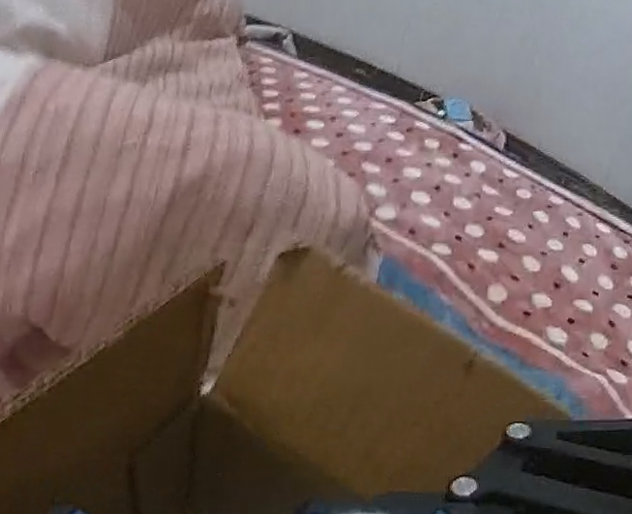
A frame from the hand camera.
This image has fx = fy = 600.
Of the spot at column 97, row 107 and the open cardboard box seen at column 89, row 439, the camera is closer to the open cardboard box seen at column 89, row 439.
The z-distance from the camera to the dotted blanket seen at column 505, row 246 is 20.9 inches.
The spot at column 284, row 214 is at a depth of 13.0 inches.
A straight line from the spot at column 562, row 127 to the dotted blanket seen at column 505, row 246 would be 57.8 inches long.
The spot at column 562, row 127 has a depth from the camera of 70.5 inches.
